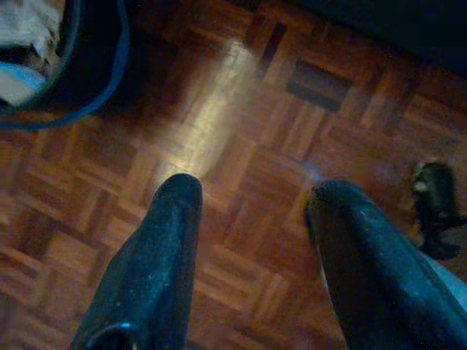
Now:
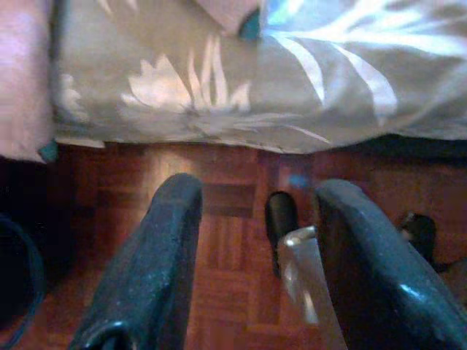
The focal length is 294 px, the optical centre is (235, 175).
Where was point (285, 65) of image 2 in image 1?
out of view
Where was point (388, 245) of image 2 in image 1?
on the gripper
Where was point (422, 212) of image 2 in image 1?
out of view
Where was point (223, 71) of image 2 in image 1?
out of view
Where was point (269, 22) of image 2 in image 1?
out of view
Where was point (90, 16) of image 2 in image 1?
out of view
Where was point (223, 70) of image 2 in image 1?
out of view
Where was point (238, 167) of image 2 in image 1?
[341, 56]
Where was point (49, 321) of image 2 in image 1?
[92, 144]
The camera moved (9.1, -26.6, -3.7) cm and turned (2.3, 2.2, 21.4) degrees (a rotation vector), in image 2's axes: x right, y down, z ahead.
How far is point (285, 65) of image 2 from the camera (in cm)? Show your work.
Match in image 1: out of view, so can't triangulate
Depth ≈ 23.7 cm
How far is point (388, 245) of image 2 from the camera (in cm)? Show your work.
Match in image 1: it moves with the camera, so can't triangulate
Depth ≈ 6.3 cm
